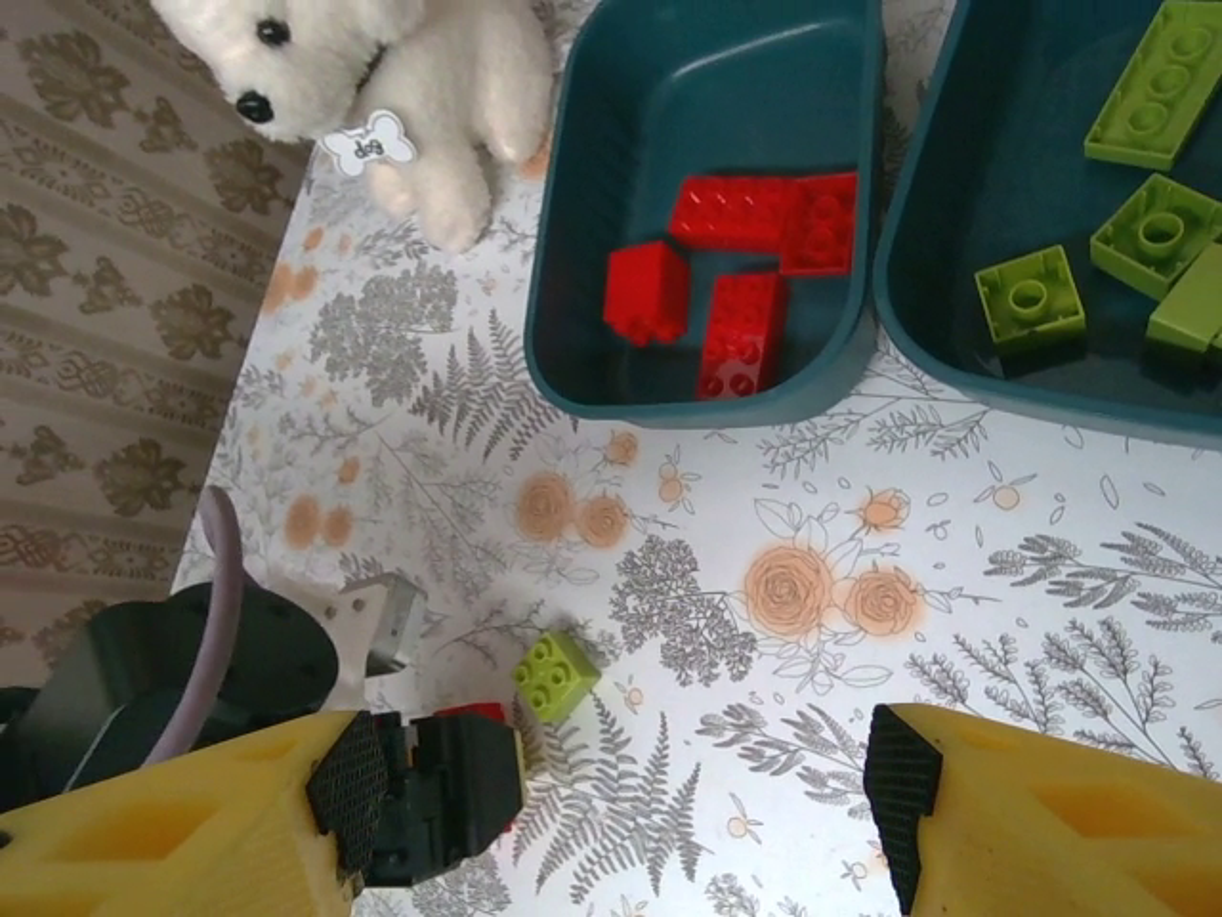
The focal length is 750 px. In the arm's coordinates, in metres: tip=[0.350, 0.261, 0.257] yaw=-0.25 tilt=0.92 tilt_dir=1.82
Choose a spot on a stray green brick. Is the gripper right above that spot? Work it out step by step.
Stray green brick: pixel (1169, 220)
Where the gripper would land: (954, 717)
Error right in the picture ≈ 0.104 m
Error up in the picture ≈ 0.166 m
Picture right, in the arm's axes = (cos(yaw), sin(yaw)) = (cos(-0.25), sin(-0.25)) = (0.969, -0.247)
Picture up, in the arm's axes = (-sin(yaw), cos(yaw)) = (0.247, 0.969)
Move = error right × picture right + error up × picture up = 0.104 × (0.969, -0.247) + 0.166 × (0.247, 0.969) = (0.142, 0.135) m
Goal = tip + move = (0.350, 0.261) + (0.142, 0.135) = (0.492, 0.396) m
Distance to move = √(0.142² + 0.135²) = 0.196 m
Lined up (within 0.02 m)? 0.196 ≥ 0.02, so no
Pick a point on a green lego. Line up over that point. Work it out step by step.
Green lego: pixel (1028, 295)
Where the gripper would land: (954, 717)
Error right in the picture ≈ 0.056 m
Error up in the picture ≈ 0.155 m
Picture right, in the arm's axes = (cos(yaw), sin(yaw)) = (cos(-0.25), sin(-0.25)) = (0.969, -0.247)
Picture up, in the arm's axes = (-sin(yaw), cos(yaw)) = (0.247, 0.969)
Move = error right × picture right + error up × picture up = 0.056 × (0.969, -0.247) + 0.155 × (0.247, 0.969) = (0.093, 0.136) m
Goal = tip + move = (0.350, 0.261) + (0.093, 0.136) = (0.443, 0.397) m
Distance to move = √(0.093² + 0.136²) = 0.165 m
Lined up already (within 0.02 m)? 0.165 ≥ 0.02, so no
